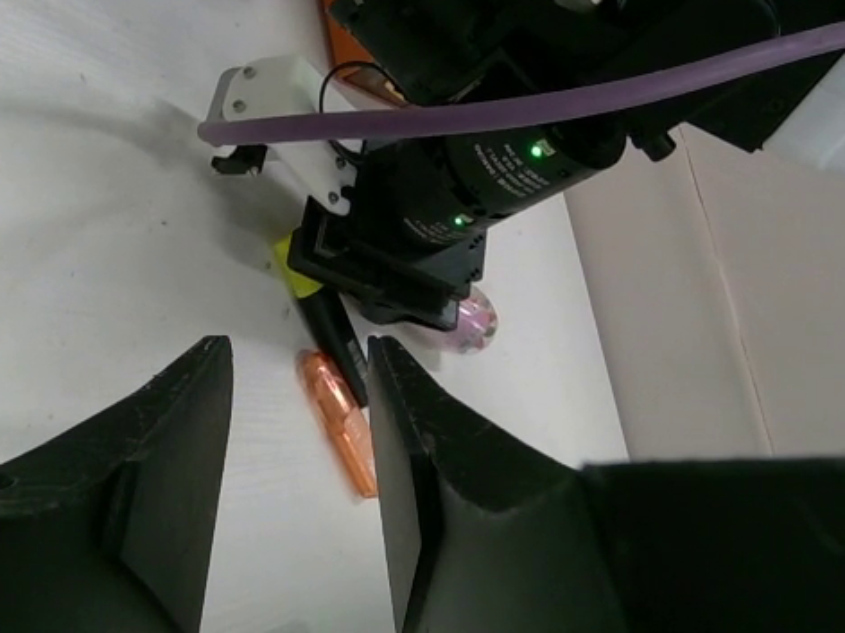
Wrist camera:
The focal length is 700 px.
If a curtain were drawn across the photo starting from the right edge, would the pink tube located at (x=634, y=92) be hidden before the centre is? -> yes
To reach the pink tube located at (x=634, y=92) from the image centre, should the gripper move away from or towards the image's left edge? -> away from
With one ping from a sonar on the camera, would it pick up the echo off the orange pen located at (x=327, y=390) before the one off the pink tube located at (x=634, y=92)? -> no
Which of the pink tube located at (x=634, y=92) or the orange pen located at (x=327, y=390) could the wrist camera touch with a shorter straight move? -> the pink tube
